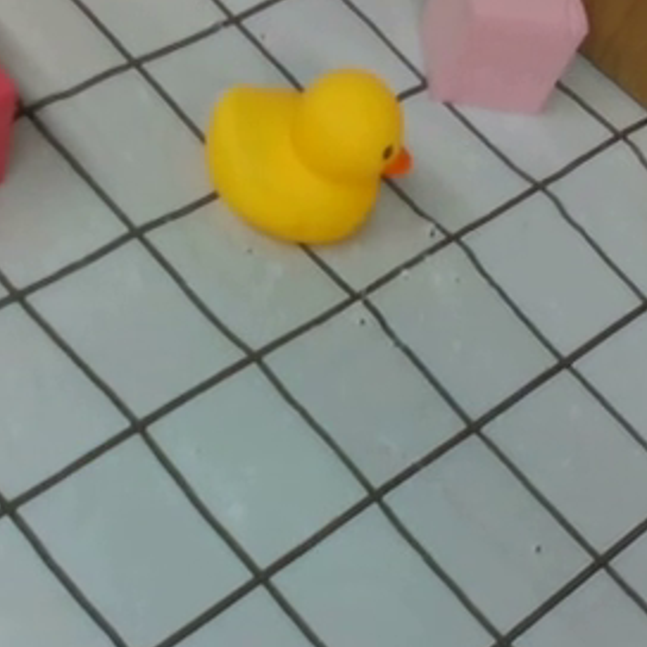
Question: How wide is the yellow duck, for grasping purposes? No need to be exact.
Answer: 5 centimetres

Question: How far from the pink cube near (505, 20) is the yellow duck near (300, 158)? No need to be exact.
Answer: 8 centimetres

